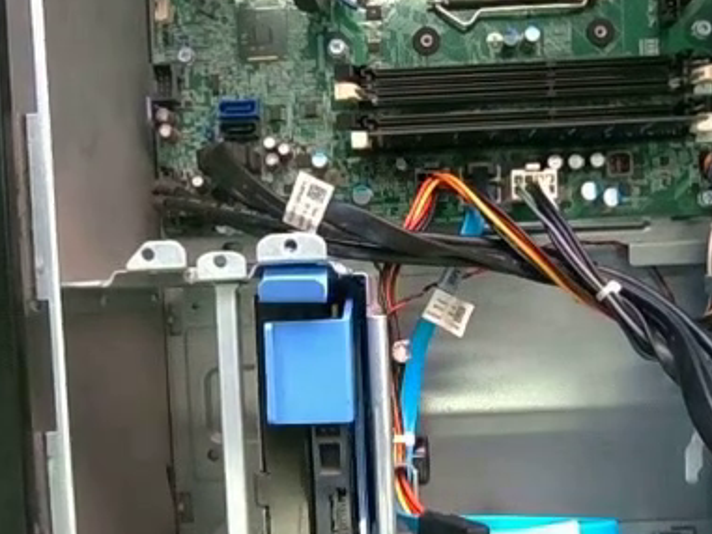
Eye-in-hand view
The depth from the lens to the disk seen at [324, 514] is 7.5in.
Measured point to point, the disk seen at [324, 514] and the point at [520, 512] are 7.0in apart.
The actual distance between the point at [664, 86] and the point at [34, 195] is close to 10.0in.
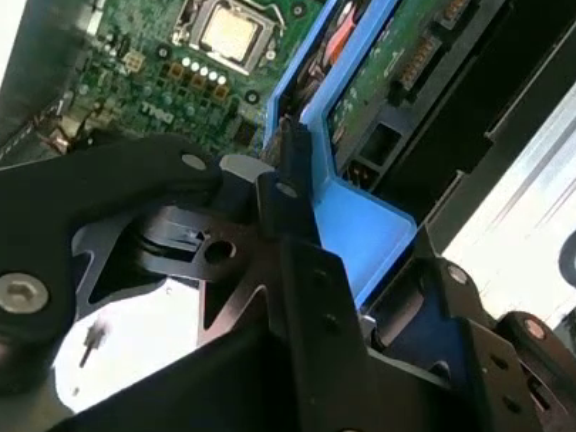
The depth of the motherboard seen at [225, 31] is 16.3in.
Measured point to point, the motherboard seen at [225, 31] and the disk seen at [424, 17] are 12.3in apart.
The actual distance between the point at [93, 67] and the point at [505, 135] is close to 12.0in.
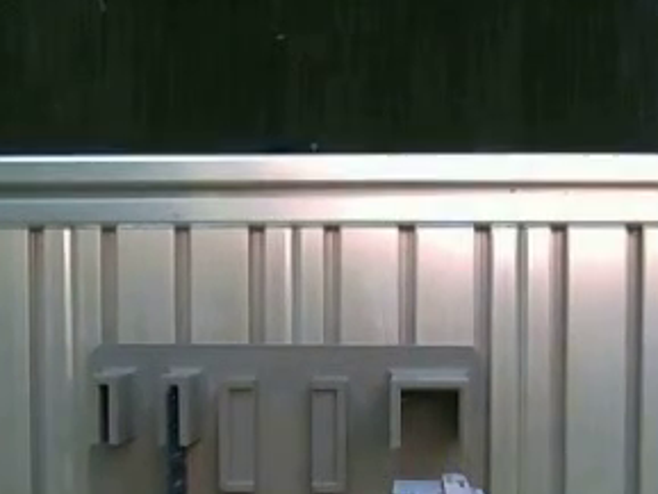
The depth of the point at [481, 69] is 51.1in.
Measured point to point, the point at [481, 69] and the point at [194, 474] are 37.5in apart.
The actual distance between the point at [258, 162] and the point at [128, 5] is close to 37.8in.
